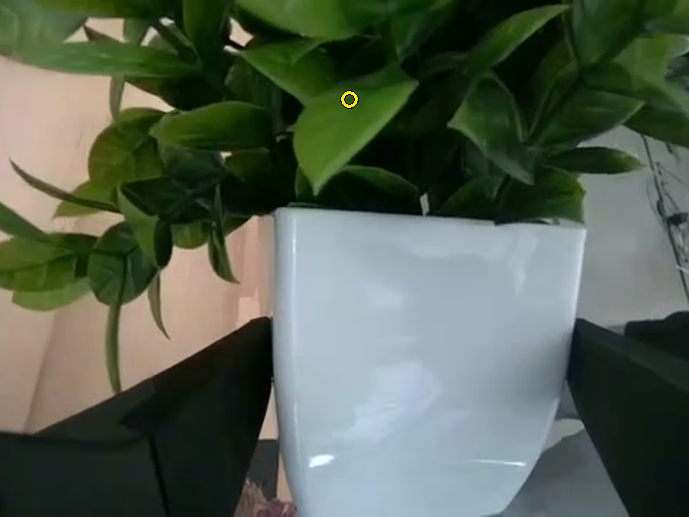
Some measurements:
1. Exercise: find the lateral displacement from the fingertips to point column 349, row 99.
16 mm to the left.
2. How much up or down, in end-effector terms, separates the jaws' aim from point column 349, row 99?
54 mm up.
